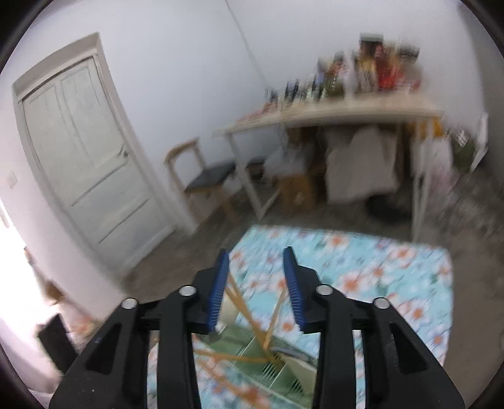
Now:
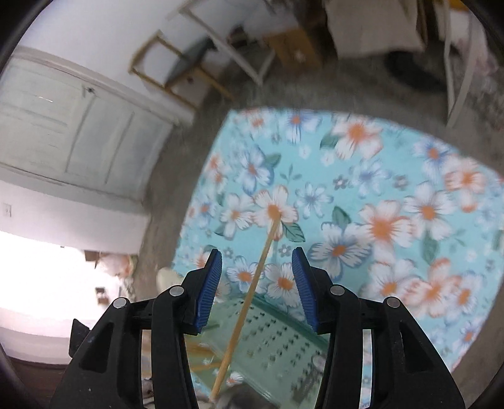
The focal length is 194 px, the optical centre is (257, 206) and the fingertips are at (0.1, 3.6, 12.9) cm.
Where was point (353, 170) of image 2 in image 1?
[333, 258]
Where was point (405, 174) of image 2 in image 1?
[363, 256]
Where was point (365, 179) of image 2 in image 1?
[340, 262]
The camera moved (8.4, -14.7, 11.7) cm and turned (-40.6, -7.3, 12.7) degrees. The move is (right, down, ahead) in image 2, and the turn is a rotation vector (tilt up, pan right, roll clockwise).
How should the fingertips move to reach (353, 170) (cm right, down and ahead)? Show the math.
Same point in image 1: (333, 258)
Lens distortion: too large to triangulate
Depth by eye ≈ 19.7 cm
Right of the camera ≈ 10.9 cm
Down from the camera ≈ -4.2 cm
From the fingertips = (right, down, depth) − fingertips = (10.9, -4.2, 19.7) − (0.1, 3.6, 12.9) = (10.8, -7.8, 6.8) cm
Is that point where the fingertips would close? no
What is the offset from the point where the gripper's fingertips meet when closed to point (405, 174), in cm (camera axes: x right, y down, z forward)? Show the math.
Same point in image 1: (363, 256)
Lens distortion: too large to triangulate
Depth by eye ≈ 16.3 cm
Right of the camera ≈ 16.1 cm
Down from the camera ≈ -3.6 cm
From the fingertips = (right, down, depth) − fingertips = (16.1, -3.6, 16.3) − (0.1, 3.6, 12.9) = (16.0, -7.2, 3.4) cm
Is that point where the fingertips would close? no
